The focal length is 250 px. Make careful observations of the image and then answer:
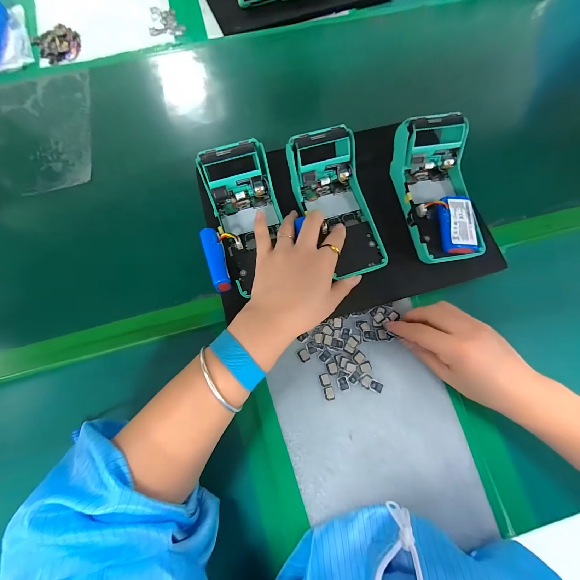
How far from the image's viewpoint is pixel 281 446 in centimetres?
27.3

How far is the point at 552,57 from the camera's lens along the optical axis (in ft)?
3.084

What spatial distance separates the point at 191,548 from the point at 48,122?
56.6cm

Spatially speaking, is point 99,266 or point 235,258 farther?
point 99,266

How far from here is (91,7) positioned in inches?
18.97

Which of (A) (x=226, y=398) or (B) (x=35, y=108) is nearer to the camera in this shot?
(A) (x=226, y=398)

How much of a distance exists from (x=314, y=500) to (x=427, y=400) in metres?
0.160

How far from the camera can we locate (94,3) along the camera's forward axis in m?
0.483

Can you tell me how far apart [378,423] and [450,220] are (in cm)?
24.1

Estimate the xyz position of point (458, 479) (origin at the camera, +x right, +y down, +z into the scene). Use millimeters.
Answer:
(176, 198, 263)

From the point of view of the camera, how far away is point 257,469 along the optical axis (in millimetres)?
266

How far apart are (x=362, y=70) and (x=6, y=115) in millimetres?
838

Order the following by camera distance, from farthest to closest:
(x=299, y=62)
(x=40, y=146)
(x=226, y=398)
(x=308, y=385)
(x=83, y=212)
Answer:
(x=299, y=62), (x=83, y=212), (x=40, y=146), (x=308, y=385), (x=226, y=398)

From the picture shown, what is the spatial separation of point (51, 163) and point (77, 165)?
3.7 centimetres

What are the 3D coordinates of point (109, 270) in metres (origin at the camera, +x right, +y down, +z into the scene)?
(-0.362, -0.039, 0.506)

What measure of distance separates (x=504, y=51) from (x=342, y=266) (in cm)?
136.3

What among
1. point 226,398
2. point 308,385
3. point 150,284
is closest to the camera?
point 226,398

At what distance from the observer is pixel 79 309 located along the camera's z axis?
439mm

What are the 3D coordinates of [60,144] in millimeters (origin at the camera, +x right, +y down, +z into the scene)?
(-338, -213, 370)

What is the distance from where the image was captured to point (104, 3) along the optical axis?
0.482 metres

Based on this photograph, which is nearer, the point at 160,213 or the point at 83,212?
the point at 83,212

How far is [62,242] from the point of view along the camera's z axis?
0.422m

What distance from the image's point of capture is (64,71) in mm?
421
